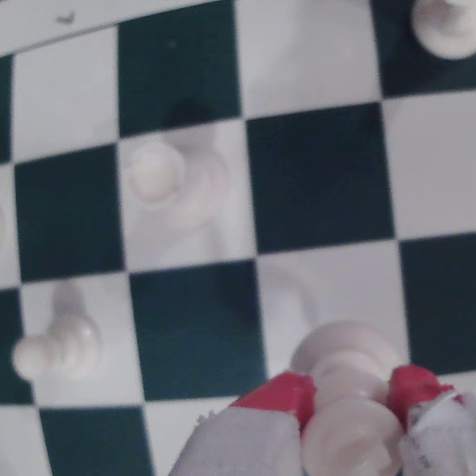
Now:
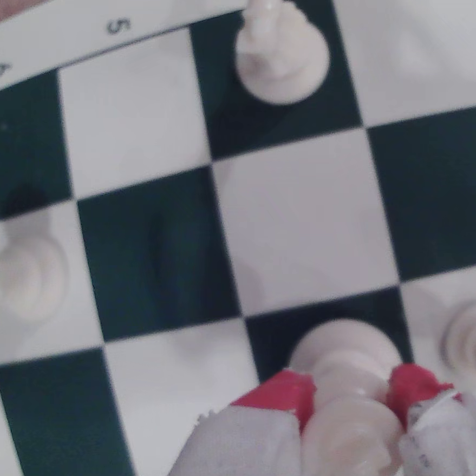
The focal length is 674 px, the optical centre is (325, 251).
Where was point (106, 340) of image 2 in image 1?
[260, 252]
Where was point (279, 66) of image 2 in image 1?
[463, 22]
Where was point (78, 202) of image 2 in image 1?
[247, 121]
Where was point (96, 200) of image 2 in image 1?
[265, 121]
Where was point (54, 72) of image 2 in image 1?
[230, 1]
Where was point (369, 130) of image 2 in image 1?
out of view
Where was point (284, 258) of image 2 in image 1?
[440, 191]
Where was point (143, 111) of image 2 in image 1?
[318, 48]
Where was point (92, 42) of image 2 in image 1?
out of view
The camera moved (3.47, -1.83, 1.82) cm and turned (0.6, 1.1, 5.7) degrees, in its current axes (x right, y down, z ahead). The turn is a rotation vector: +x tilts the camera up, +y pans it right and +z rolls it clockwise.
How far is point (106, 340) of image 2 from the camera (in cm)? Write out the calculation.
Same point in image 1: (260, 252)
Lens distortion: too large to triangulate
Depth ≈ 15.9 cm
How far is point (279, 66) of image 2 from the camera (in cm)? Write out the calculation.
Same point in image 1: (463, 22)
Lens distortion: too large to triangulate
Depth ≈ 13.8 cm
